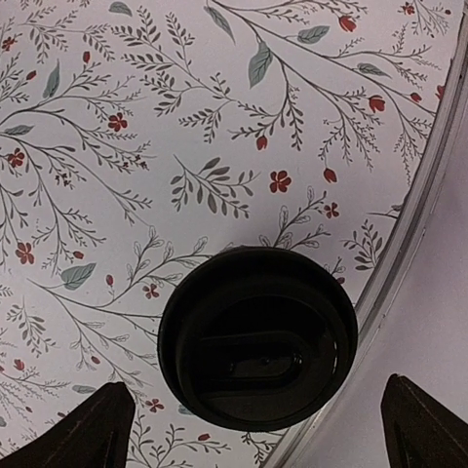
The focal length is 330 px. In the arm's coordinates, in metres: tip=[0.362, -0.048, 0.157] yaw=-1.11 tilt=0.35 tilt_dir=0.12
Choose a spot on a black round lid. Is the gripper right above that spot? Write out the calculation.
Black round lid: pixel (259, 327)
Spot straight below the gripper: (245, 357)
Error right in the image ≈ 0.007 m
Error up in the image ≈ 0.013 m
Image right, in the arm's axes = (cos(yaw), sin(yaw)) = (cos(-1.11), sin(-1.11)) = (0.445, -0.896)
Image up, in the arm's axes = (-sin(yaw), cos(yaw)) = (0.896, 0.445)
Move = error right × image right + error up × image up = 0.007 × (0.445, -0.896) + 0.013 × (0.896, 0.445) = (0.015, 0.000) m
Goal = tip + move = (0.362, -0.048) + (0.015, 0.000) = (0.377, -0.048) m
Distance to move = √(0.015² + 0.000²) = 0.015 m
Lined up (within 0.02 m)? 0.015 < 0.02, so yes
